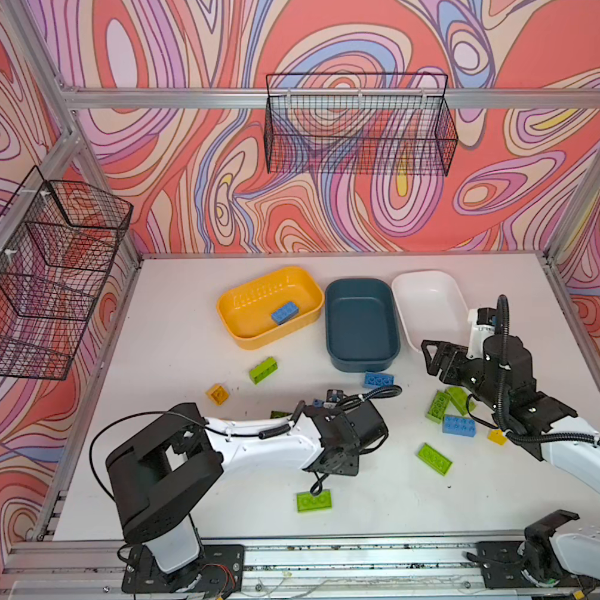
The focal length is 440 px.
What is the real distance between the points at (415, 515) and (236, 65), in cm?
95.6
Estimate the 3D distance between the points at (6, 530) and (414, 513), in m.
0.72
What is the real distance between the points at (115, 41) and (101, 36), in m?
0.03
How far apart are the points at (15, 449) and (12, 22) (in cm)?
77.1
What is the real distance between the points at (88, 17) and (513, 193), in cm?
102.9
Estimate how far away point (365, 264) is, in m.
1.25
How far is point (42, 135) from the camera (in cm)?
88.8
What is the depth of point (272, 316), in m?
1.09
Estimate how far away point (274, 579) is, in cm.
73.6
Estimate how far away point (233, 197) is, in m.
1.15
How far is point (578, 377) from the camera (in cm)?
100.9
